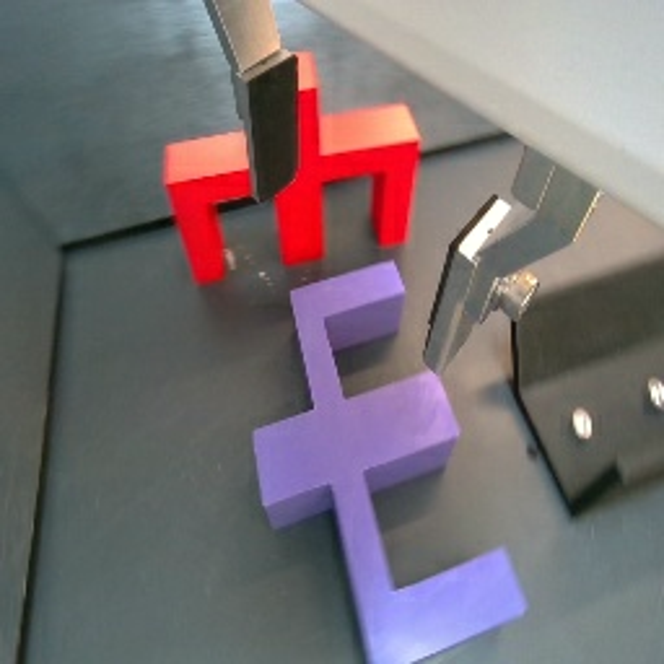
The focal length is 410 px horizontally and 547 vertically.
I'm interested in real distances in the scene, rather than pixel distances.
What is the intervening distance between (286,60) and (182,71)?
0.619 ft

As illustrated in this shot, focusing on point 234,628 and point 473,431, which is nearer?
point 234,628

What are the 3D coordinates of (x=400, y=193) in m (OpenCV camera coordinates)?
(0.052, -0.072, 0.274)

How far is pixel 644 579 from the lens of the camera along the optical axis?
0.656ft

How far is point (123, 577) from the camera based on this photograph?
0.205 meters

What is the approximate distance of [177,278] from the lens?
0.294 m

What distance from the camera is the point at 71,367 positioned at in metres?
0.262

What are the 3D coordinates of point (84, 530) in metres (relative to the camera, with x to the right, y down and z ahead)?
(-0.129, 0.079, 0.216)

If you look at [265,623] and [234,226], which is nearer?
[265,623]

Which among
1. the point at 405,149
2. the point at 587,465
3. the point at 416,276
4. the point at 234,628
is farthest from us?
the point at 416,276

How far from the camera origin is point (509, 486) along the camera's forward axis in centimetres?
22.2

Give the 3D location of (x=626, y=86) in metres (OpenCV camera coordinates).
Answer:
(0.040, -0.025, 0.053)

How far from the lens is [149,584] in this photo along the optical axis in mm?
203

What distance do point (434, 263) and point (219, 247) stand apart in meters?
0.154

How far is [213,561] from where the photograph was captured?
0.682 feet

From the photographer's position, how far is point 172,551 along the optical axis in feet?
0.691

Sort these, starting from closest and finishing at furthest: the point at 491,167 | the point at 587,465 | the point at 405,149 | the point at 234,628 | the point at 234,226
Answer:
the point at 234,628 < the point at 587,465 < the point at 405,149 < the point at 234,226 < the point at 491,167

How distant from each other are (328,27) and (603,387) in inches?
10.65

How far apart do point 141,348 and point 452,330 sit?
0.699 ft

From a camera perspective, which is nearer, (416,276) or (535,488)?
(535,488)

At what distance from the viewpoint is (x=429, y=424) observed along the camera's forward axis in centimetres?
20.6

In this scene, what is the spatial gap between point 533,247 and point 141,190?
291 mm

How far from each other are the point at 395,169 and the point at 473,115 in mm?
131
